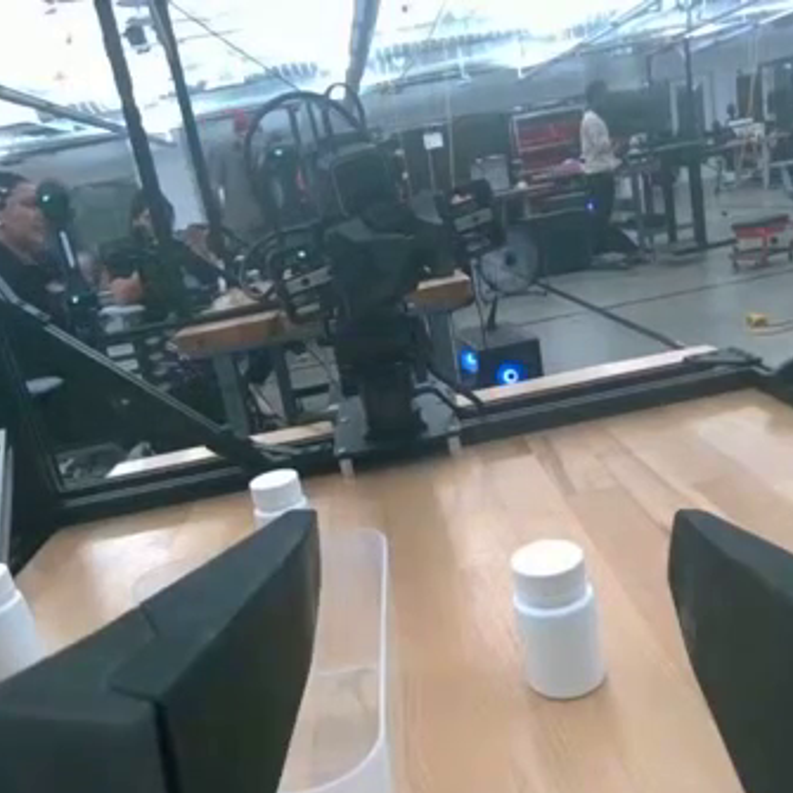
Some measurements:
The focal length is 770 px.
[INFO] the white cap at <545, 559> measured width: 3.4 cm
